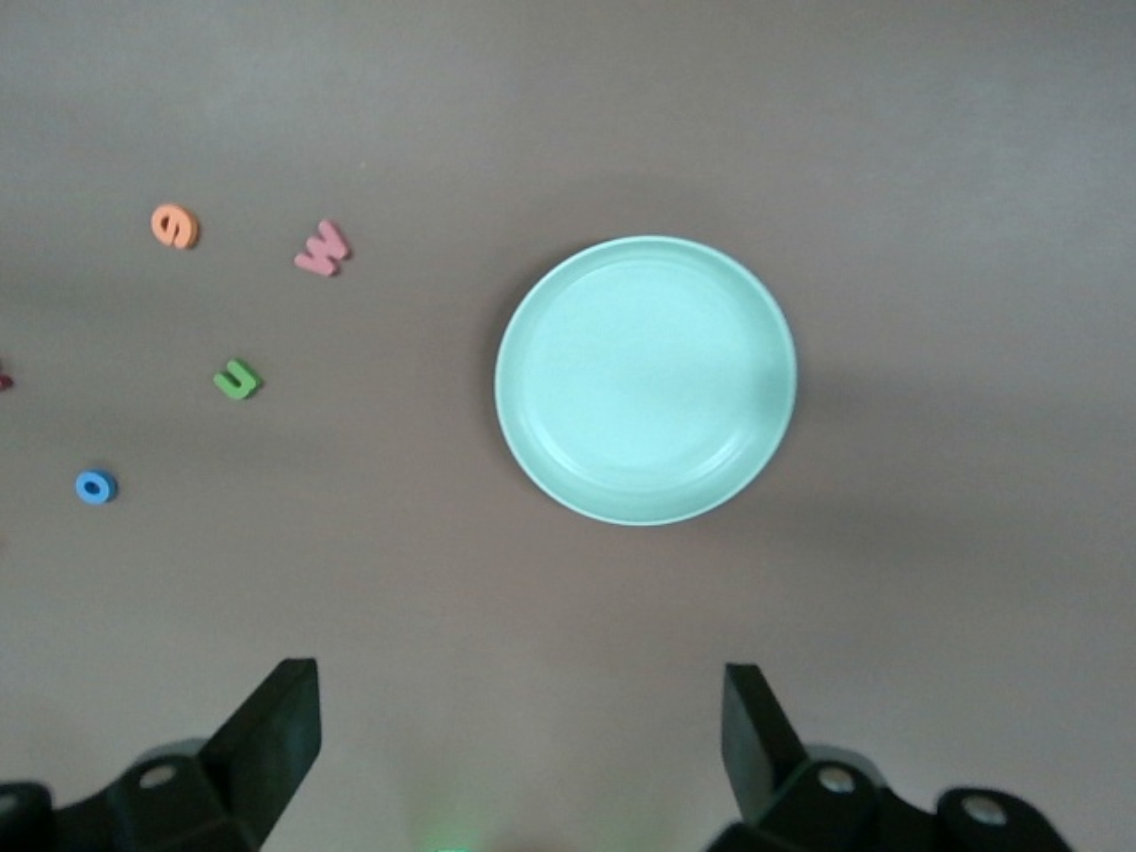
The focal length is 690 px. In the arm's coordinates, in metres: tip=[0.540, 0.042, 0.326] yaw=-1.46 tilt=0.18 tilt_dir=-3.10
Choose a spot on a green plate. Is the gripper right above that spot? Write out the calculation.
Green plate: pixel (643, 382)
Where the gripper would land: (556, 381)
Offset right in the picture ≈ 0.060 m
Offset up in the picture ≈ -0.002 m
Picture right, in the arm's axes = (cos(yaw), sin(yaw)) = (cos(-1.46), sin(-1.46)) = (0.111, -0.994)
Picture up, in the arm's axes = (-sin(yaw), cos(yaw)) = (0.994, 0.111)
Move = offset right × picture right + offset up × picture up = 0.060 × (0.111, -0.994) + (-0.002) × (0.994, 0.111) = (0.005, -0.060) m
Goal = tip + move = (0.540, 0.042) + (0.005, -0.060) = (0.545, -0.018) m
Length of the move = √(0.005² + (-0.060)²) = 0.060 m
Lined up (within 0.02 m)? 0.060 ≥ 0.02, so no
